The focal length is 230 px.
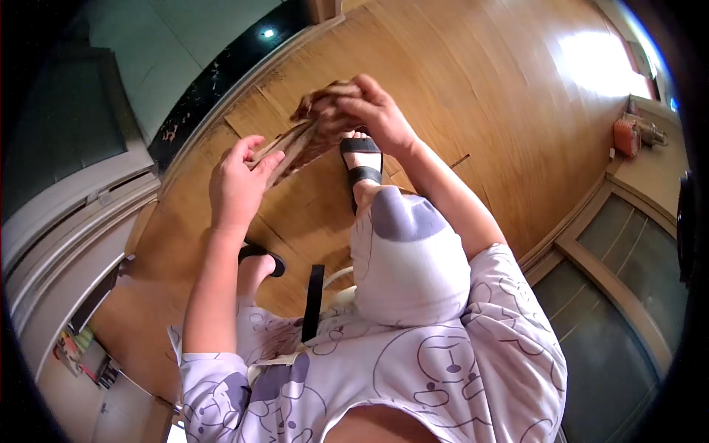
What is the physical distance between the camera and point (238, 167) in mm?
237

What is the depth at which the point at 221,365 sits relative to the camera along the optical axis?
0.229 m

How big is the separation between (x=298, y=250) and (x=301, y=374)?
52.2cm

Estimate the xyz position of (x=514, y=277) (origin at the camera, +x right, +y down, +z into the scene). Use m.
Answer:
(0.207, 0.059, 0.227)

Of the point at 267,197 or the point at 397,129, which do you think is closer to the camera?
the point at 397,129

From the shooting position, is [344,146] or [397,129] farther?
[344,146]

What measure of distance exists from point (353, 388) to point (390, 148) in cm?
29.1

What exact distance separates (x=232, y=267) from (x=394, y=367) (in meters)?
0.222

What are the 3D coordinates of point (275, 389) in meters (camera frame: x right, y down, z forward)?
(-0.094, 0.203, 0.228)

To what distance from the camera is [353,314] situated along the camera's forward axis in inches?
15.26

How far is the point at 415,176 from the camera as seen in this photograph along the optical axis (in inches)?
11.65

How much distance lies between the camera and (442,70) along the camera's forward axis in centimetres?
50.7

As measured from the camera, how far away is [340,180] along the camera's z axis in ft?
2.143

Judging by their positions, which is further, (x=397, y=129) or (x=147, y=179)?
(x=147, y=179)

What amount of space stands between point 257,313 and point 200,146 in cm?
52.6

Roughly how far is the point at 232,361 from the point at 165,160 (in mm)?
683

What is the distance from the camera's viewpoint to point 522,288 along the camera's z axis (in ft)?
0.693

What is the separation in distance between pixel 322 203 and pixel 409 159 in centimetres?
42.0

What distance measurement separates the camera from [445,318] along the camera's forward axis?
0.216m

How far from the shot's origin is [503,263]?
24.7 centimetres

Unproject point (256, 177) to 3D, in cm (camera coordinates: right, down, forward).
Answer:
(-11.1, -6.4, 25.3)
